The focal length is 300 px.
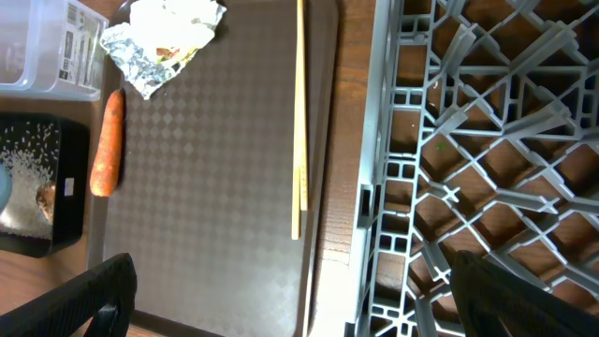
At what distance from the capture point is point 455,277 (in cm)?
9.0

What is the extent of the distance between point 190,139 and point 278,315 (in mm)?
222

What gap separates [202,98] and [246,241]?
17.4cm

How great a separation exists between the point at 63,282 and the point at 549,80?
61.1cm

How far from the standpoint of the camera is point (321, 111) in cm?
31.2

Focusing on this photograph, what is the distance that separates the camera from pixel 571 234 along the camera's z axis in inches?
9.77

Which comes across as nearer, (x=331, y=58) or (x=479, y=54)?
(x=479, y=54)

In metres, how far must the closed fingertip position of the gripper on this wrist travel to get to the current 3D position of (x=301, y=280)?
0.237

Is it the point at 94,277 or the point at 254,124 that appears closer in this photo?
the point at 94,277

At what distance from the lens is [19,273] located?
0.449 m

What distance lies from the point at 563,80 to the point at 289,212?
265mm

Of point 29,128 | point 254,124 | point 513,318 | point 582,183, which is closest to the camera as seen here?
point 513,318

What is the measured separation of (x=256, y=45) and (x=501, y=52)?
0.773 ft

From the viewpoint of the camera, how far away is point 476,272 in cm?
8.0

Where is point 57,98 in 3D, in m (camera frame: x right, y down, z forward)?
(-0.323, -0.092, 0.406)

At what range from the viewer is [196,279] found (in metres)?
0.355

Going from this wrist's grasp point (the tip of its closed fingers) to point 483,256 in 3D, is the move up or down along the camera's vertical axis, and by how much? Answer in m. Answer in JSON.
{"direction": "down", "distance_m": 0.044}

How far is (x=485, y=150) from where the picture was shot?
25.2 centimetres

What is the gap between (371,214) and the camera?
22.4 centimetres

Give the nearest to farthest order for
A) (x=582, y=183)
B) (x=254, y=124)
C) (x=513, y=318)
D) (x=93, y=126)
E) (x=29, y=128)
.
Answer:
(x=513, y=318) → (x=582, y=183) → (x=254, y=124) → (x=93, y=126) → (x=29, y=128)

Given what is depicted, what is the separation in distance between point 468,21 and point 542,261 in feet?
0.705

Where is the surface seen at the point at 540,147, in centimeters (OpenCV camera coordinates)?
(20.4, -1.6, 25.2)

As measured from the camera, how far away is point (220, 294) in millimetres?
345

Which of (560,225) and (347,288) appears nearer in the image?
(347,288)

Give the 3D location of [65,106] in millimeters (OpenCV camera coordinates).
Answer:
(-328, -86, 425)

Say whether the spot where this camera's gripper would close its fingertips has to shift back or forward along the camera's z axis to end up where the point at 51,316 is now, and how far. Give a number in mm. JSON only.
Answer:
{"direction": "back", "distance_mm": 33}

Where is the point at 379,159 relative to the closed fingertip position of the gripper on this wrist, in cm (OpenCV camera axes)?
(6.4, -4.0, 14.0)
